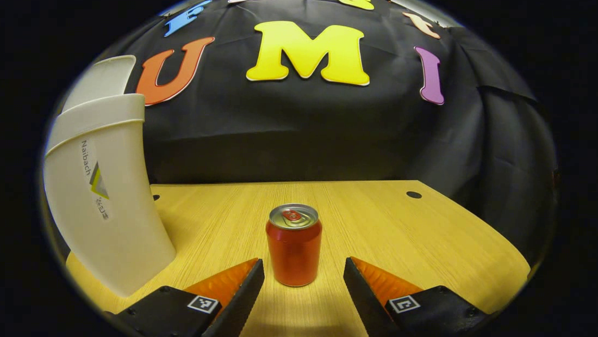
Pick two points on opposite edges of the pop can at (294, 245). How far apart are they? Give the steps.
Physical size ≈ 5.5 cm
Opposite edges: (268, 245), (320, 245)
Size in pixels = 320 - 268 = 52 px
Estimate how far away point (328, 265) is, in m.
0.23
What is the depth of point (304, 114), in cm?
41.8
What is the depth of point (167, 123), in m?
0.35
